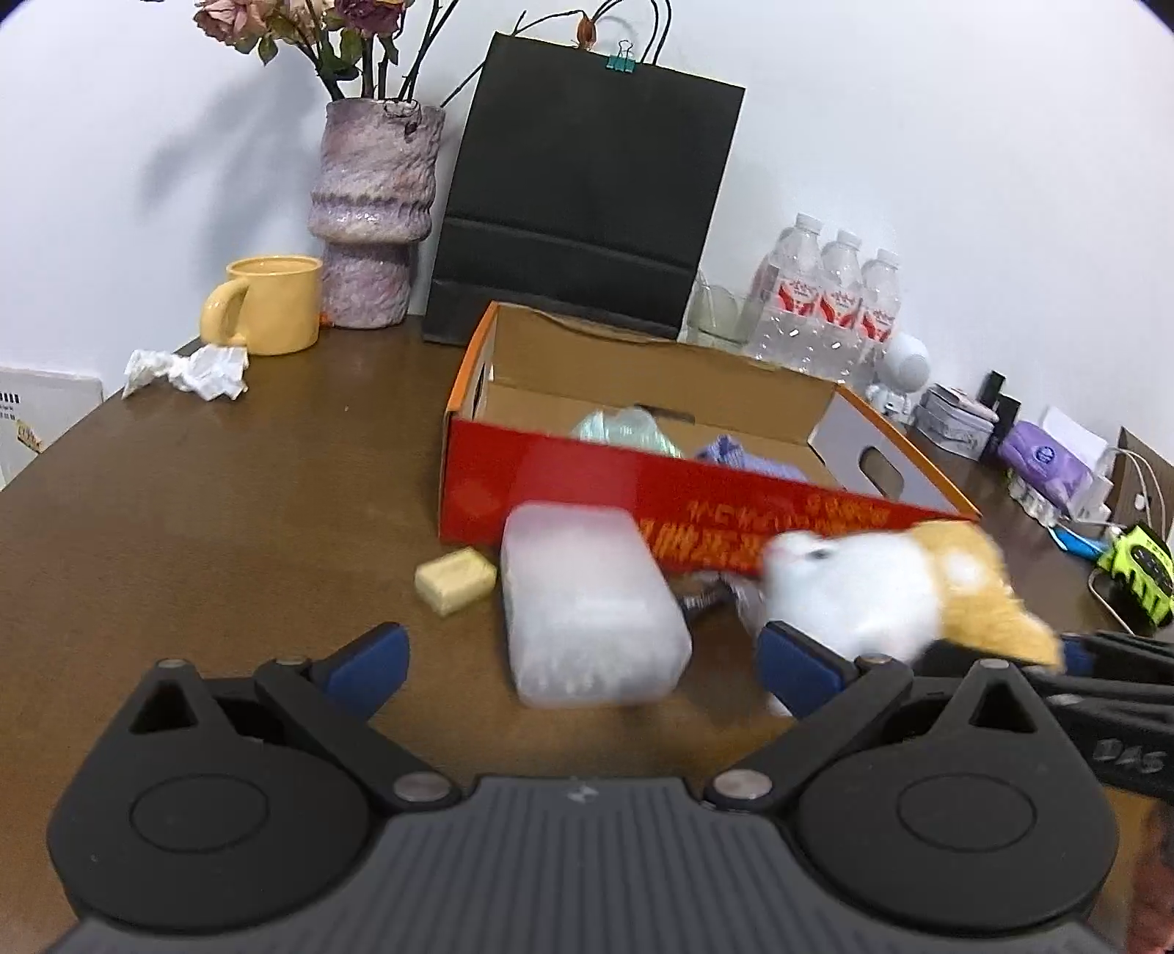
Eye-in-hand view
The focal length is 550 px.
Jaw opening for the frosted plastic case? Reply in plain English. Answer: To grasp the frosted plastic case, the gripper must open about 6.7 cm.
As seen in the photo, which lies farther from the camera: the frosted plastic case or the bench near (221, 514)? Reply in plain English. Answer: Checking the frosted plastic case against the bench, the farther from the camera turns out to be the bench.
